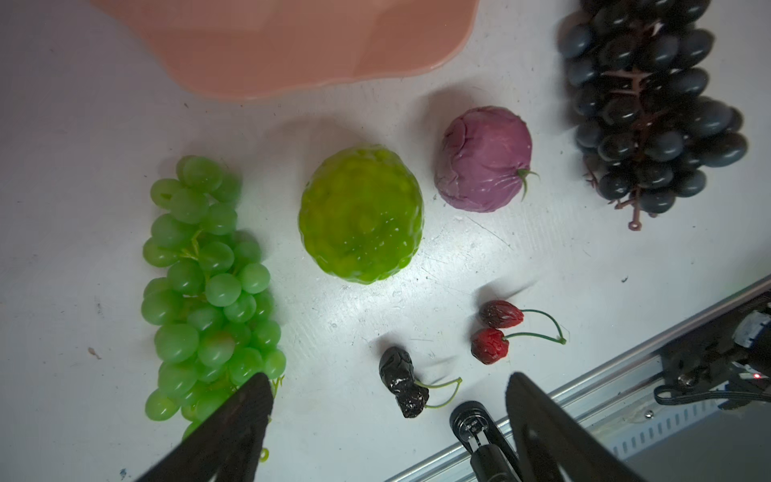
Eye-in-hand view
If a cloth is pulled across the picture starting from the left edge, which gets covered first: the lime-green ball located at (362, 199) or the mauve ball located at (488, 143)? The lime-green ball
If I want a cropped picture showing the mauve ball located at (488, 143) without the lime-green ball located at (362, 199), should I cut from the right or left side? Left
